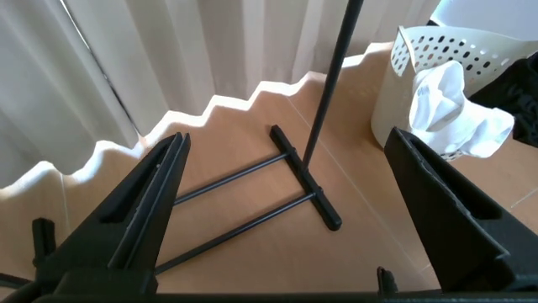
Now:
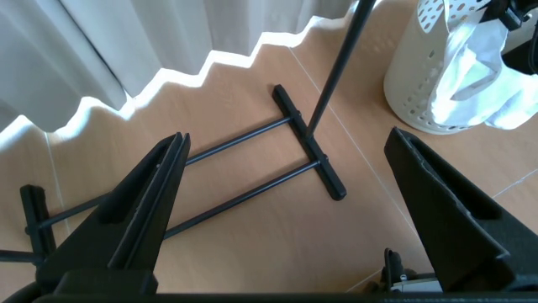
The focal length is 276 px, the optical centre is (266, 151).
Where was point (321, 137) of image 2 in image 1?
[315, 171]
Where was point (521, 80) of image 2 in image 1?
[483, 112]
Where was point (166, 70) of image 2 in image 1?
[173, 112]
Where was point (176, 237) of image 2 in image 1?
[177, 269]
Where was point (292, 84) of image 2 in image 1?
[288, 125]
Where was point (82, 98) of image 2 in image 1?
[97, 142]
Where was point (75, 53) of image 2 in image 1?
[97, 97]
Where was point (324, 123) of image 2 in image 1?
[318, 159]
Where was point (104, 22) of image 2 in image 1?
[124, 72]
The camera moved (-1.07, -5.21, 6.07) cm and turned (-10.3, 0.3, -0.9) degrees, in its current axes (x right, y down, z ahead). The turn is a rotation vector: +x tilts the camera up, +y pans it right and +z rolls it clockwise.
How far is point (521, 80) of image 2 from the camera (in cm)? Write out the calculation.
Same point in image 1: (483, 112)
Lens distortion: small
Without the rotation = (483, 112) rotated by (10.3, -0.3, 0.9) degrees = (491, 63)
Parallax in x = 491 − 521 = -30 px
Pixels from centre = 491 − 266 = 225 px
Depth = (focal length × move right − pixels from centre × move ahead) / parallax = (276 × (-1.07) − 225 × 6.07) / (-30) = (-295.32 − 1365.75) / (-30) = -1661.07 / (-30) = 55.4 cm
